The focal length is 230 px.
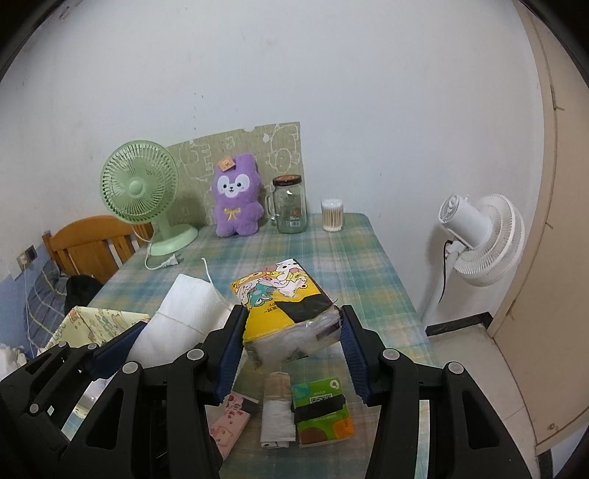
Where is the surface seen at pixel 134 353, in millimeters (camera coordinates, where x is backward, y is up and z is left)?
(-106, -62, 98)

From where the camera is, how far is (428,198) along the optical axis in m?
0.627

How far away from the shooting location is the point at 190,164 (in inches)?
23.74

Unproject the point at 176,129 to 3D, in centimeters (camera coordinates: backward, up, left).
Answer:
(-54.2, 37.3, 35.0)

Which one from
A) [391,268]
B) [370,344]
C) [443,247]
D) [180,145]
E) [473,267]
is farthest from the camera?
[443,247]

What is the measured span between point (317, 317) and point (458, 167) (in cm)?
77.5

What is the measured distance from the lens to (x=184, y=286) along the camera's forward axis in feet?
0.457

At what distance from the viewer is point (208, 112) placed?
523mm

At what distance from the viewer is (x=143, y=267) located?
0.513 m

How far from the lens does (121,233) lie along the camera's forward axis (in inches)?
27.31

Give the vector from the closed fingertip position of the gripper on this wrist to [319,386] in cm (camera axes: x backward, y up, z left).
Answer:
(-8.1, -10.4, -2.7)

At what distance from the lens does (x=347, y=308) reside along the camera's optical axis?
0.107 metres

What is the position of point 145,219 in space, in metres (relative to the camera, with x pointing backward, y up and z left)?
(-0.491, 0.089, 0.379)

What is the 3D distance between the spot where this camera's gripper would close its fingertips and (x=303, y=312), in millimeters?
28

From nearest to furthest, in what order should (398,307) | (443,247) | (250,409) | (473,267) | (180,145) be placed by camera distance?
(250,409)
(398,307)
(473,267)
(180,145)
(443,247)

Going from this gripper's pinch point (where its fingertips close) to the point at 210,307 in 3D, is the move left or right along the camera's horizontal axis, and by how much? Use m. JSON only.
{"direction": "left", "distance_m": 0.054}

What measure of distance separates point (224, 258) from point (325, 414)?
1.333 ft

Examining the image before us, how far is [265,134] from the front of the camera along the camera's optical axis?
561 mm

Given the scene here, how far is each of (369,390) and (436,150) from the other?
0.735 m

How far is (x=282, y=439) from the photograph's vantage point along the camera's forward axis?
166mm

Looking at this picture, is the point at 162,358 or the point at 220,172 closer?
the point at 162,358

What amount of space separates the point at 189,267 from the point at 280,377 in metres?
0.363

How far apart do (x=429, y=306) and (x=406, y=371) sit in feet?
2.550

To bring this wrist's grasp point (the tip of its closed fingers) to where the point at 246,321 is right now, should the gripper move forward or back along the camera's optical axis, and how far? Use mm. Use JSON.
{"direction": "back", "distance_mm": 24}

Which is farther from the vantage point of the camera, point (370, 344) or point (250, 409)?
point (250, 409)

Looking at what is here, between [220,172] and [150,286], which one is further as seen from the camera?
[220,172]

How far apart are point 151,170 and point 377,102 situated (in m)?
0.612
